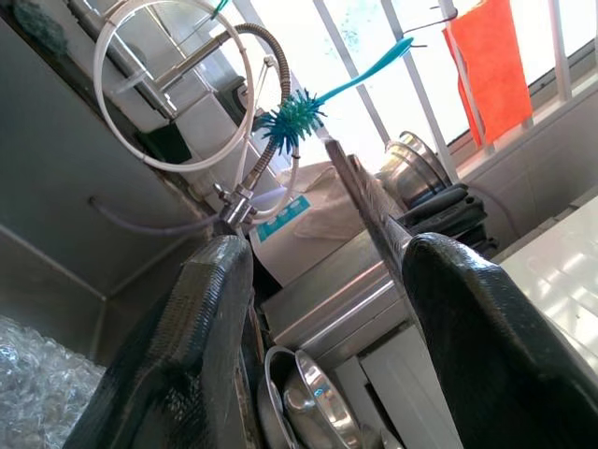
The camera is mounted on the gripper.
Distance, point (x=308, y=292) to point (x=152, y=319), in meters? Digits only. 0.445
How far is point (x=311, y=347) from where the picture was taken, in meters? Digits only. 0.472
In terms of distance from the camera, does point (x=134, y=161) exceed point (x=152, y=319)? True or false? True.
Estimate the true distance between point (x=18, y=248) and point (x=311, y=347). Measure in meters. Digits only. 0.436
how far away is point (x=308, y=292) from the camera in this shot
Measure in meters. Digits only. 0.501
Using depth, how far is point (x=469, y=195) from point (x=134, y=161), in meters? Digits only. 0.461
